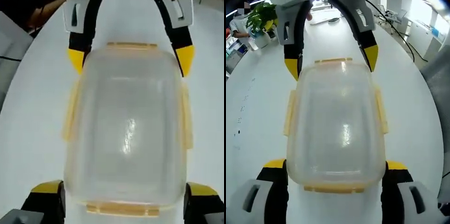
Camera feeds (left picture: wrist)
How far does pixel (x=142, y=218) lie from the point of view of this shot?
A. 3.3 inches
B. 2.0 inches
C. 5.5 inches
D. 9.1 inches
C
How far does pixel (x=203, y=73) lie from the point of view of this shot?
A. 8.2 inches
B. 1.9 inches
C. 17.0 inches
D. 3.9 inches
A
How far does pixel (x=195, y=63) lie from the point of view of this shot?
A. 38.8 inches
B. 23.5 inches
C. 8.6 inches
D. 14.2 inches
C
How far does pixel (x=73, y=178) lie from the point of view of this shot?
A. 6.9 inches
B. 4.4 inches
B
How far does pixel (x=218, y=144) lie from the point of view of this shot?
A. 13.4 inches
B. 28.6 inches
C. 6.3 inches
C
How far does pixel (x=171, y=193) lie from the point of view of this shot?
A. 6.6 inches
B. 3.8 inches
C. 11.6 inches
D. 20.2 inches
B
